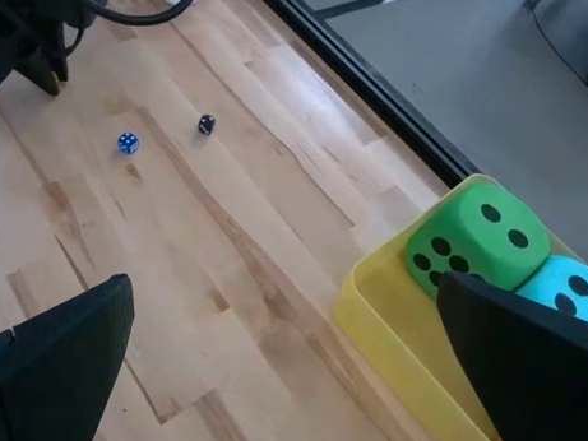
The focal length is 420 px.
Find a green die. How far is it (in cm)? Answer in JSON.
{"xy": [482, 237], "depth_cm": 30.9}
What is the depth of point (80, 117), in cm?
39.5
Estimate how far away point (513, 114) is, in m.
1.97
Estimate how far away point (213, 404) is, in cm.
29.3
